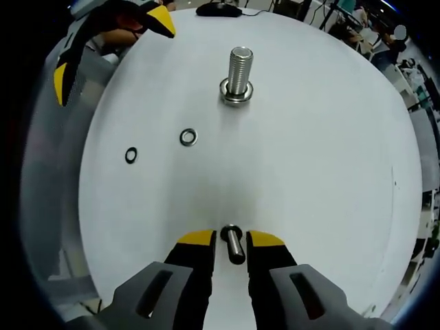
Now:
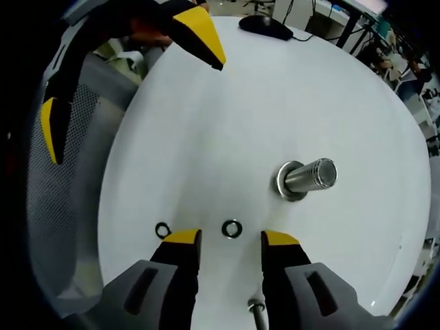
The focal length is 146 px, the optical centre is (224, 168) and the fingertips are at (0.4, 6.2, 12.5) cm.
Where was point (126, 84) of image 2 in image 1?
[106, 66]
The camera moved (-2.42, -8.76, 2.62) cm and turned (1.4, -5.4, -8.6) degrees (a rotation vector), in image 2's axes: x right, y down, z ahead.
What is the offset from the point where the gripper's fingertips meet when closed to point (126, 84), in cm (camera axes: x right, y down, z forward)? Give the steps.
Match in image 1: (106, 66)
Lens distortion: too large to triangulate
Depth ≈ 15.4 cm
Right of the camera ≈ -14.7 cm
Down from the camera ≈ -12.4 cm
Offset = (right, down, depth) − fingertips = (-14.7, -12.4, 15.4) − (0.4, 6.2, 12.5) = (-15.1, -18.6, 2.9) cm
Between the fingers? no
